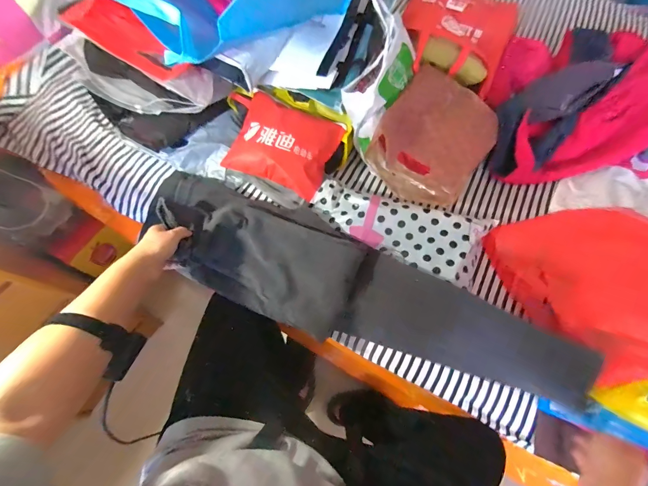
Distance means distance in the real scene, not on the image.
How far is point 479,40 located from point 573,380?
0.897m

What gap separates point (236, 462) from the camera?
37.6cm

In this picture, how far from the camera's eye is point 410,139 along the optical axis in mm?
675

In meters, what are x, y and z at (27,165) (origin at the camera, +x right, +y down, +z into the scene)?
(-0.767, -0.200, 0.802)

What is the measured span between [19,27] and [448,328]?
1291mm

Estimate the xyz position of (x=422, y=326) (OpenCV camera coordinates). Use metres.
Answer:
(0.201, 0.170, 0.633)

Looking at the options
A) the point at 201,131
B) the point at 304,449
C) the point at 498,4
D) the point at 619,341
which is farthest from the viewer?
the point at 498,4

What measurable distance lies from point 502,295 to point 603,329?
0.176 m

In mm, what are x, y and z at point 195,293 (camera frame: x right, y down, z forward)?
(-442, 173, 1066)

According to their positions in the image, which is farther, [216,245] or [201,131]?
[201,131]

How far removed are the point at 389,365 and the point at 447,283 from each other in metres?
0.207

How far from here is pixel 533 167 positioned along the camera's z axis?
810mm

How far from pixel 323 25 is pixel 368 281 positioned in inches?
22.45

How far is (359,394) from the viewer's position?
61.2cm

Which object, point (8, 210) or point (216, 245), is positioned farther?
point (8, 210)

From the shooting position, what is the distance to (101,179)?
0.749m

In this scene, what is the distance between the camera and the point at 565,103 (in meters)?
0.834

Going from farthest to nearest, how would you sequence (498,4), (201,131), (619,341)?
(498,4)
(201,131)
(619,341)

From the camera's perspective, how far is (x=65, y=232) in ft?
2.695

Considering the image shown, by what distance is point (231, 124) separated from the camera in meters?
0.797

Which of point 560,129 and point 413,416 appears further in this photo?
point 560,129

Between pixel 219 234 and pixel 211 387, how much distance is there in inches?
11.33

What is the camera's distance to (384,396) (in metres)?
0.611
